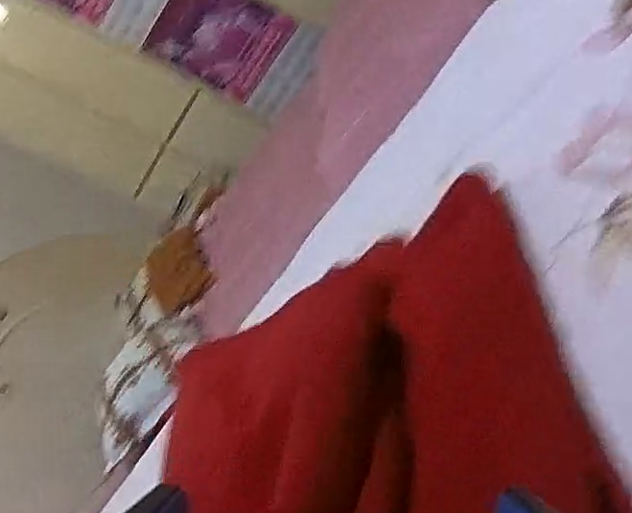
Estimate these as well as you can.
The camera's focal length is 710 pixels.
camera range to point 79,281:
2.37 meters.
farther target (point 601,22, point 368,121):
Point 368,121.
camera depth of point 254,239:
1.83 meters.
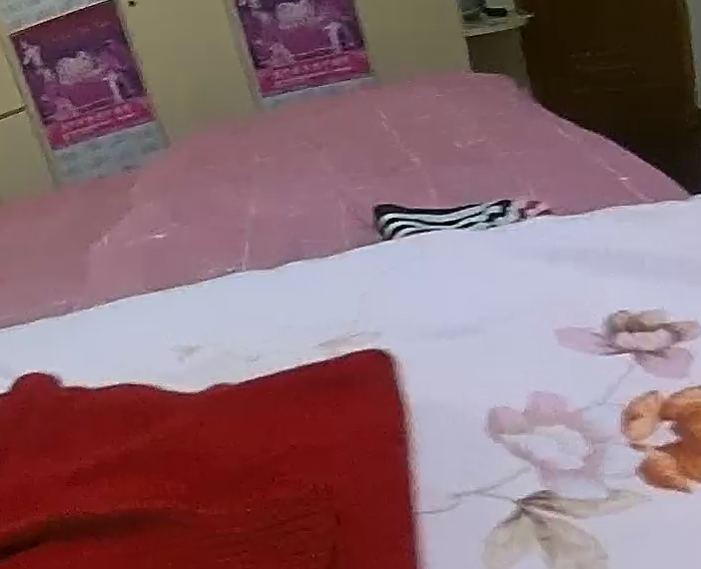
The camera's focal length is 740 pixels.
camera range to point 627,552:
0.21 meters.
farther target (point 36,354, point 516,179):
Point 516,179.
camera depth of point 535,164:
1.25 meters.
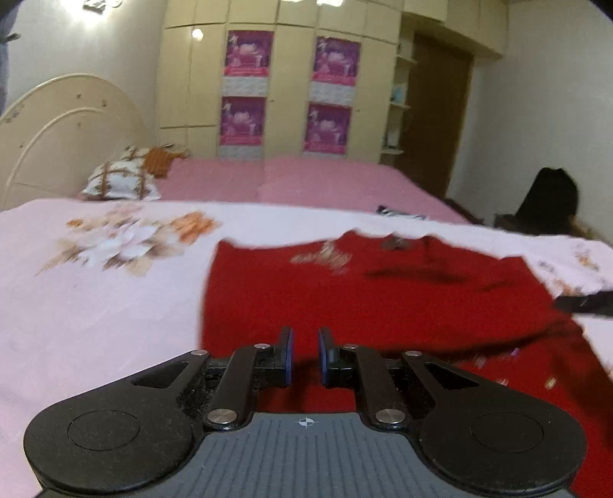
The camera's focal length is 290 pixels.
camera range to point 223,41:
1.82 meters.
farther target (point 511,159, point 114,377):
Point 511,159.
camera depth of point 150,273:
0.26 meters.
